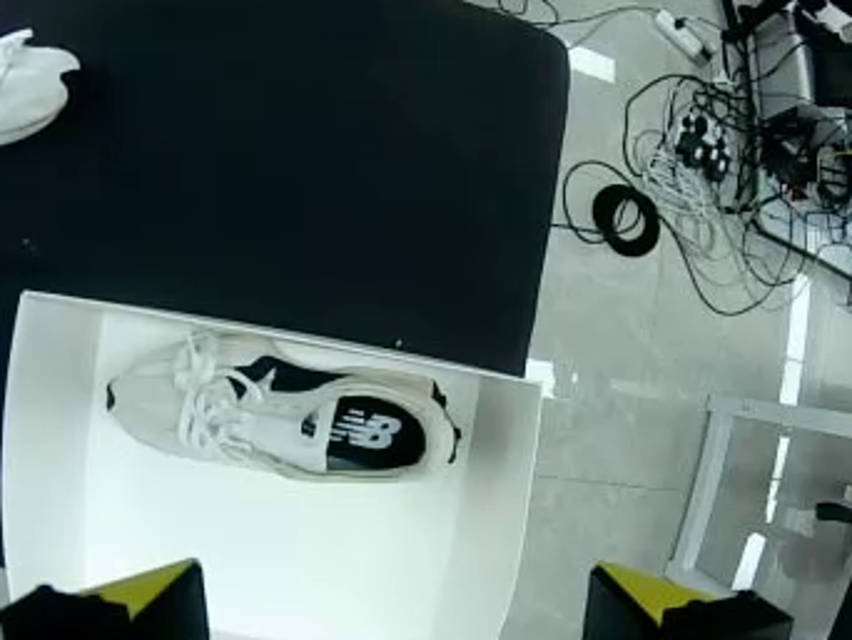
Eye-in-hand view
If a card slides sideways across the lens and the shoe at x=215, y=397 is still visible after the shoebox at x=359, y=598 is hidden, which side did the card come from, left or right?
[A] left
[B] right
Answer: [B]
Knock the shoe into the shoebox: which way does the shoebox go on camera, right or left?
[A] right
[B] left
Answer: [A]
